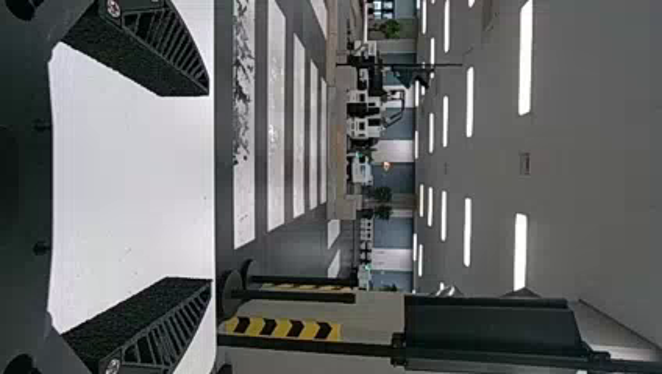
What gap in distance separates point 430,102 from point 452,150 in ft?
12.464

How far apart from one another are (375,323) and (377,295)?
0.498 m

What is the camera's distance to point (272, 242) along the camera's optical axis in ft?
11.032

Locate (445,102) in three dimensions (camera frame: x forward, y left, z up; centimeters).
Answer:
(841.7, -272.0, 208.2)

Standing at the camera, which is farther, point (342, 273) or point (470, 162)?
point (342, 273)

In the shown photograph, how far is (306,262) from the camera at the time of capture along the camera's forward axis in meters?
4.914

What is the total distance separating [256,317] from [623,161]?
2758 mm

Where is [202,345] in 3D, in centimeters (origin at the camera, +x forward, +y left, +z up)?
(58.3, 23.2, -27.7)

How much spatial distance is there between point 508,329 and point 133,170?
156.4 cm

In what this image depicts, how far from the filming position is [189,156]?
53.9 cm

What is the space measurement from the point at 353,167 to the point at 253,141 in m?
6.510

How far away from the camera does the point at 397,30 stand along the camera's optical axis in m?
12.368

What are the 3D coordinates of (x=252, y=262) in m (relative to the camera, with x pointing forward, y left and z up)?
(2.773, 0.689, -0.633)

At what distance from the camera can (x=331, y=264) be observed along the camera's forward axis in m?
7.482

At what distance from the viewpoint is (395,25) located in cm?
1235.8

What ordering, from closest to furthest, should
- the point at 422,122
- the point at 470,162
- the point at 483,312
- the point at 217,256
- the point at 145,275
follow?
the point at 145,275
the point at 483,312
the point at 217,256
the point at 470,162
the point at 422,122

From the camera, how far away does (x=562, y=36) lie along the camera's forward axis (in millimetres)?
3105

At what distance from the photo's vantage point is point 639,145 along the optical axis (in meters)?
2.172

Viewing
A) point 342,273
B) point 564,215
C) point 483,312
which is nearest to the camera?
point 483,312

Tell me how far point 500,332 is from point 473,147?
502.0 cm

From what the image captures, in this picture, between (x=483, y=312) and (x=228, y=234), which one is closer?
(x=483, y=312)

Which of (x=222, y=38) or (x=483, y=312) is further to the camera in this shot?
(x=222, y=38)

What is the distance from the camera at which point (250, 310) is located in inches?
95.92
